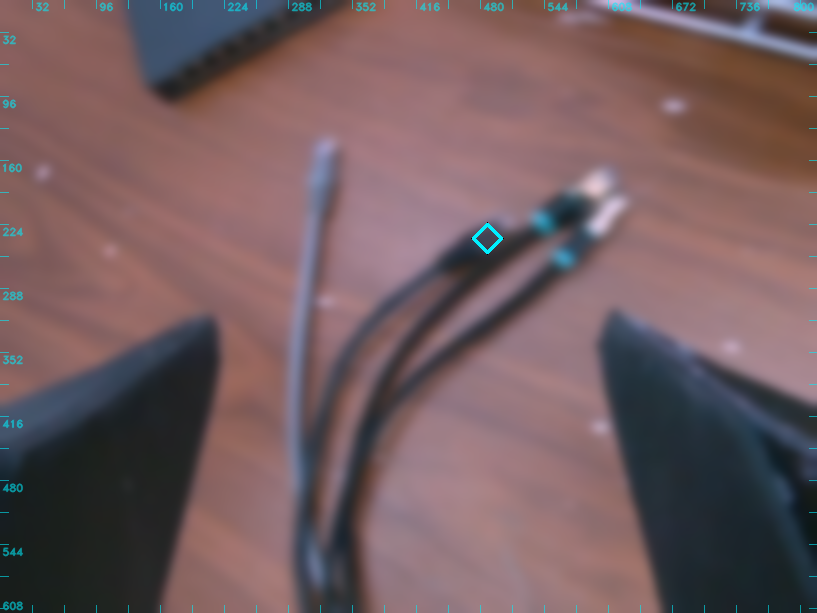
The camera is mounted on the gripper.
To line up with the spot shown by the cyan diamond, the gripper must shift right.
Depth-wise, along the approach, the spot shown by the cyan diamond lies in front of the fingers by thirteen centimetres.
